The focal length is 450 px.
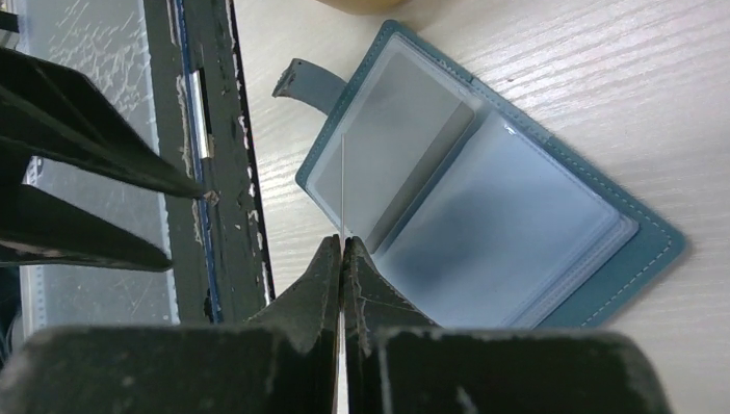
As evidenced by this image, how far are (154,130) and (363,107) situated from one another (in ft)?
0.774

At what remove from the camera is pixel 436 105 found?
0.200 metres

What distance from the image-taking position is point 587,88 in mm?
169

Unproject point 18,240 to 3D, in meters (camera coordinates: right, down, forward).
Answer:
(-0.117, 0.011, 0.146)

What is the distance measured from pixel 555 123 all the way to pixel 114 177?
0.545 feet

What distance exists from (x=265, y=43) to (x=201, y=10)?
8.8cm

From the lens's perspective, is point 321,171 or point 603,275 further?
point 321,171

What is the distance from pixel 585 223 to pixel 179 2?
0.340 metres

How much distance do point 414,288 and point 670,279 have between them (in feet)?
0.318

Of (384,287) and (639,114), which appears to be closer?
(384,287)

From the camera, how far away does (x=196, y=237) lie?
33.5 cm

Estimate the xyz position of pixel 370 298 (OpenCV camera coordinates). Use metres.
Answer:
(0.001, 0.018, 0.092)

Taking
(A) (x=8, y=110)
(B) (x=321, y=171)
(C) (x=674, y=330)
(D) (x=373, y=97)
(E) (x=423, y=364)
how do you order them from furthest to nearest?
1. (B) (x=321, y=171)
2. (D) (x=373, y=97)
3. (C) (x=674, y=330)
4. (A) (x=8, y=110)
5. (E) (x=423, y=364)

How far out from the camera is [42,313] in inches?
22.74

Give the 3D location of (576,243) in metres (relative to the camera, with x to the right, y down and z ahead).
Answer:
(0.077, 0.013, 0.166)

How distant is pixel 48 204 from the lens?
17.7 centimetres

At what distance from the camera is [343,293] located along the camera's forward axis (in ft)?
0.319

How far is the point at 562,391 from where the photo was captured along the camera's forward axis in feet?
0.103

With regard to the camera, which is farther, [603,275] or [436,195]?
[436,195]

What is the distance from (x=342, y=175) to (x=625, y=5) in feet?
0.457

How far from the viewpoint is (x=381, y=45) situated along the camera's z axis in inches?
8.70

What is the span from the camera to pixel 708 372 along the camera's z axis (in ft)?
0.490

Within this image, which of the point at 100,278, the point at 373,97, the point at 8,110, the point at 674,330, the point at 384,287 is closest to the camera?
the point at 384,287
